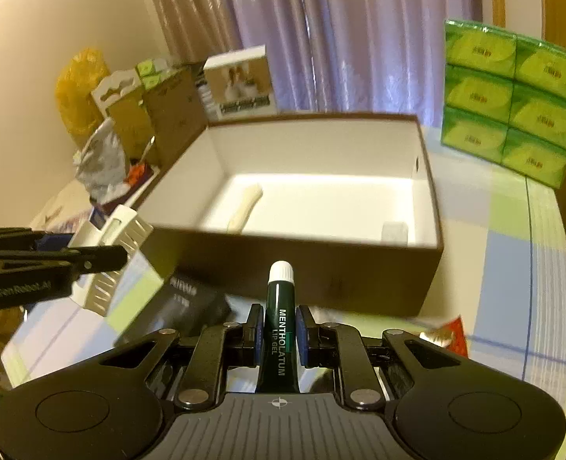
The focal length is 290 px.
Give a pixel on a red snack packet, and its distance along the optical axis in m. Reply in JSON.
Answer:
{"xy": [450, 332], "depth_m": 0.242}

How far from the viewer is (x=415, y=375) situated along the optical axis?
6.0cm

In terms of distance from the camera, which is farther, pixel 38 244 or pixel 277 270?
pixel 38 244

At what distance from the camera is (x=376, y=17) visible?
41.29 inches

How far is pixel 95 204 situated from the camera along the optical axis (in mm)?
1063

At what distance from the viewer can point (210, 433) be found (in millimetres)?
44

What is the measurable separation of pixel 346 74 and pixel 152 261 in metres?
1.369

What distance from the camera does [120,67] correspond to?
146.6cm

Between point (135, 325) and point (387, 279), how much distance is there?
0.893 feet

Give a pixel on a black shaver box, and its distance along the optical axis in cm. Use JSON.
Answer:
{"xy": [178, 307], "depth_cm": 30.2}

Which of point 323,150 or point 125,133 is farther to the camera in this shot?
point 125,133

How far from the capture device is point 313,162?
46.9cm

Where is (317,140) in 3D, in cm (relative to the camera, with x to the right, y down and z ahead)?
(5.3, -13.8, 43.8)

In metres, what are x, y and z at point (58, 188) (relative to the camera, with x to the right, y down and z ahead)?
(-1.349, -0.266, 1.378)

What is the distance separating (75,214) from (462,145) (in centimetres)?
148.3

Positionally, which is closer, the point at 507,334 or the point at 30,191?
the point at 507,334

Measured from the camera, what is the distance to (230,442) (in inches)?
1.65

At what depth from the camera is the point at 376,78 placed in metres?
1.287

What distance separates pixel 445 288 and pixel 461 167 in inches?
10.33
